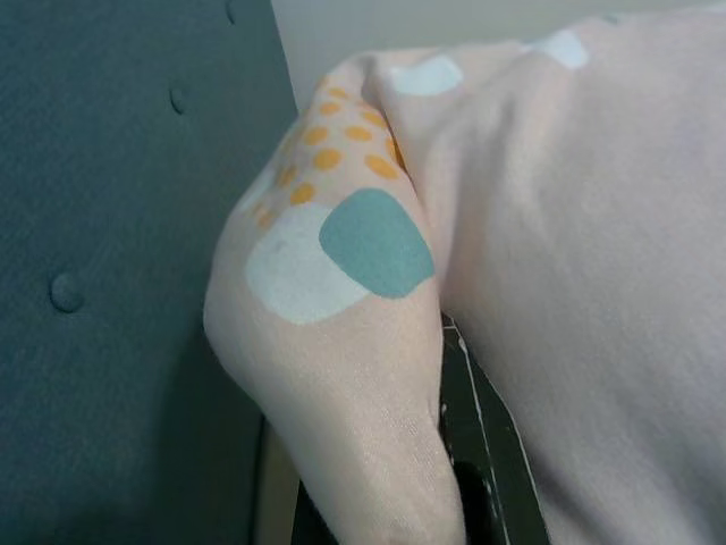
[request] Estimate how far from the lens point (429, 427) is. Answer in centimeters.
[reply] Somewhere near 6.4 cm.
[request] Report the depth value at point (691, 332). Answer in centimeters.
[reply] Estimated at 7.2 cm.
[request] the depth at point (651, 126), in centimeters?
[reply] Depth: 9.6 cm.
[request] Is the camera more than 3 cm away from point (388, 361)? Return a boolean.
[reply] true
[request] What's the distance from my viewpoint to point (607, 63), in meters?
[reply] The camera is 0.109 m from point (607, 63).
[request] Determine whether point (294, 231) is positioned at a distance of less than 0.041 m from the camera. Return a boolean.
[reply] false
